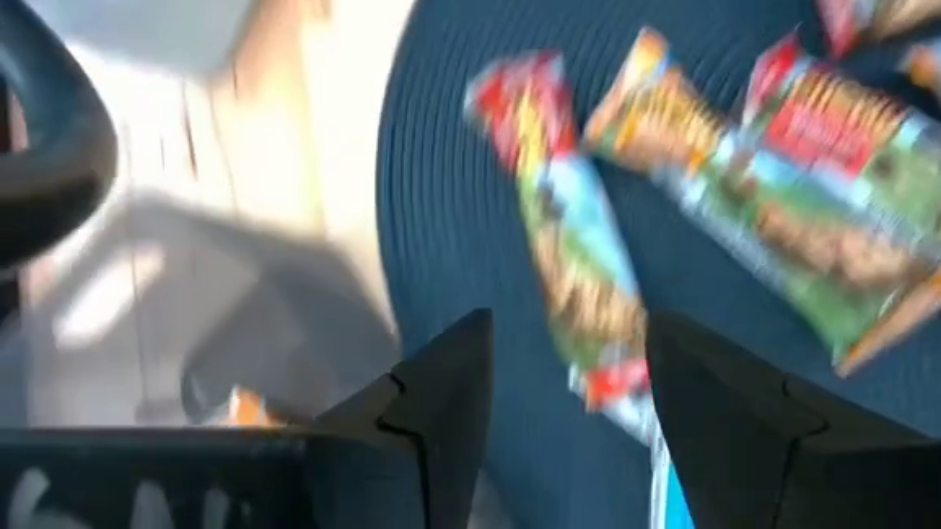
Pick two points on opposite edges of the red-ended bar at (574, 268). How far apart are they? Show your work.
Real size ≈ 13.3 cm
Opposite edges: (503, 61), (621, 404)
Apparent size = √((621 - 503)² + (404 - 61)²) = 363 px
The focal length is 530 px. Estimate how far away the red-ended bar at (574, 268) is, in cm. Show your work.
Distance = focal length × real size / apparent size = 530 × 13.3 / 363 = 19.4 cm
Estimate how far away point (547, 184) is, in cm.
18.3
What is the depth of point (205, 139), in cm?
27.7
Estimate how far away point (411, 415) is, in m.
0.063
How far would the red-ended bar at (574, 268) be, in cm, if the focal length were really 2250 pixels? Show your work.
Distance = focal length × real size / apparent size = 2250 × 13.3 / 363 = 82.4 cm
